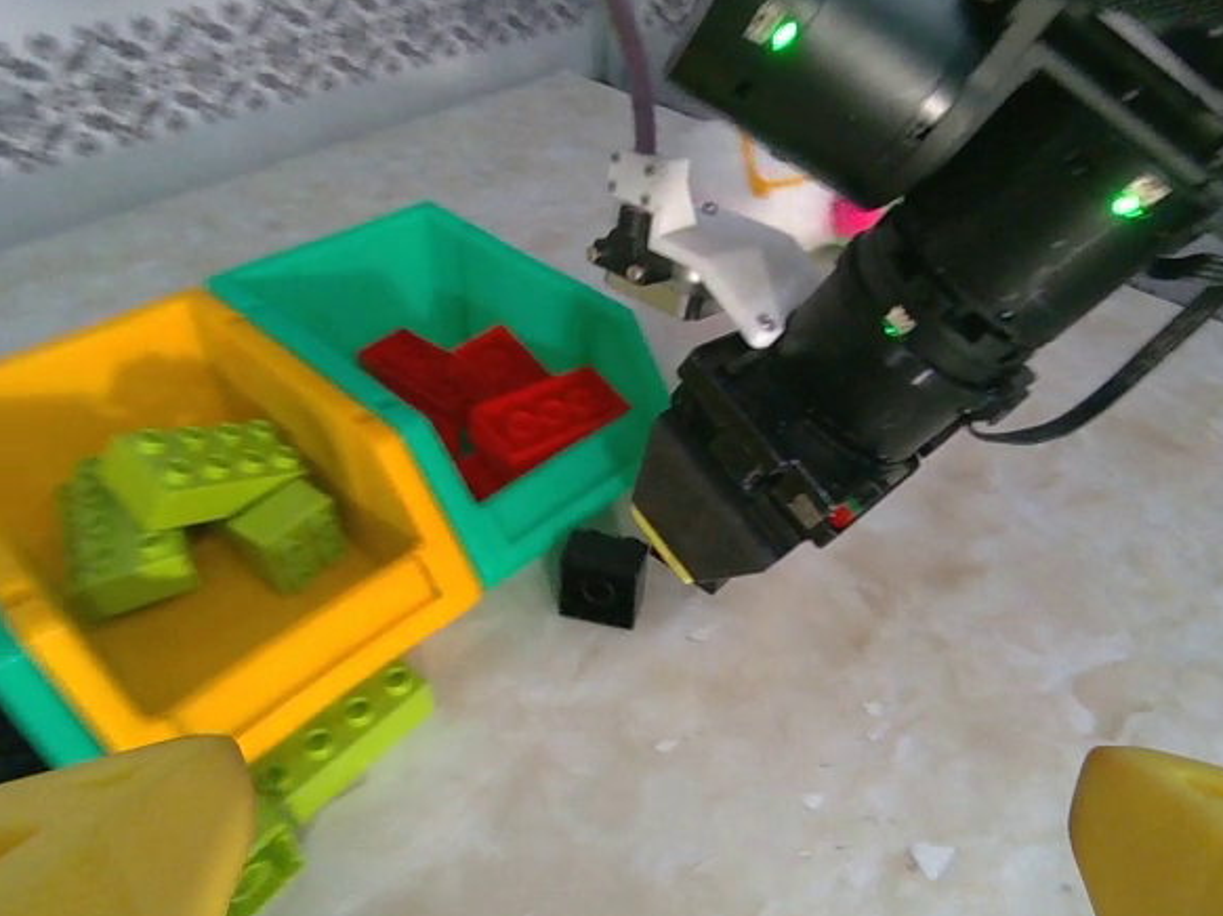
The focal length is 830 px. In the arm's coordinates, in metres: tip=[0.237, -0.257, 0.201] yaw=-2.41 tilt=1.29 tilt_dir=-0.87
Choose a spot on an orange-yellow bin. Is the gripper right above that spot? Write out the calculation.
Orange-yellow bin: pixel (312, 639)
Going straight down, the gripper lands: below the picture
Gap right in the picture ≈ -0.100 m
Gap up in the picture ≈ 0.118 m
Picture right, in the arm's axes = (cos(yaw), sin(yaw)) = (cos(-2.41), sin(-2.41)) = (-0.744, -0.668)
Picture up, in the arm's axes = (-sin(yaw), cos(yaw)) = (0.668, -0.744)
Move = gap right × picture right + gap up × picture up = -0.100 × (-0.744, -0.668) + 0.118 × (0.668, -0.744) = (0.153, -0.021) m
New position = tip + move = (0.237, -0.257) + (0.153, -0.021) = (0.390, -0.278) m
Distance to move = √(0.153² + (-0.021)²) = 0.154 m
Lined up (within 0.02 m)? 0.154 ≥ 0.02, so no
